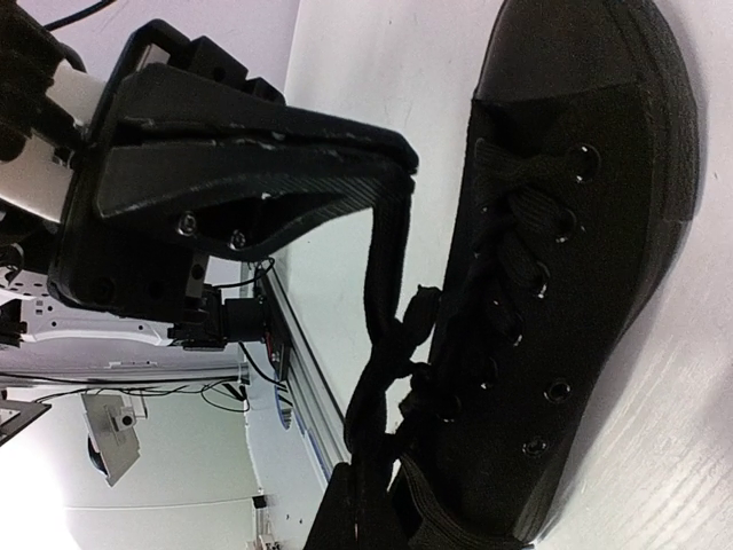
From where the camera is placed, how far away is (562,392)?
0.094 m

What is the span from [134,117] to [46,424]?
1.707 meters

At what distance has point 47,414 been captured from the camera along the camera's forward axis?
1.134m

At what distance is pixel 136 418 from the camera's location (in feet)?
2.641

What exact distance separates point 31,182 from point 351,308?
0.263m

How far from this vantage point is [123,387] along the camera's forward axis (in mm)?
720

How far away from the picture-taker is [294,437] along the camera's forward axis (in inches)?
18.44

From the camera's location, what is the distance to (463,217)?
14.2 centimetres

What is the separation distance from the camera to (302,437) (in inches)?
16.65

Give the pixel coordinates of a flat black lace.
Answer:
(384, 298)

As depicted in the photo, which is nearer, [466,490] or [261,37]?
[466,490]

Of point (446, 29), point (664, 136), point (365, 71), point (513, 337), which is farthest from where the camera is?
point (365, 71)

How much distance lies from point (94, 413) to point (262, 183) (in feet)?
2.744

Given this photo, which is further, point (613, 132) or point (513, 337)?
point (513, 337)

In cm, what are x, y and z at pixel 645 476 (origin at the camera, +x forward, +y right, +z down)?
(9.8, 9.8, 6.8)

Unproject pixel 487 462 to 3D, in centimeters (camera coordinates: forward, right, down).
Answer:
(10.6, 3.9, 5.7)

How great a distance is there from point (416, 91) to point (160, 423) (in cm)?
157.4

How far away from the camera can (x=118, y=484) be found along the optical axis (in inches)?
52.63
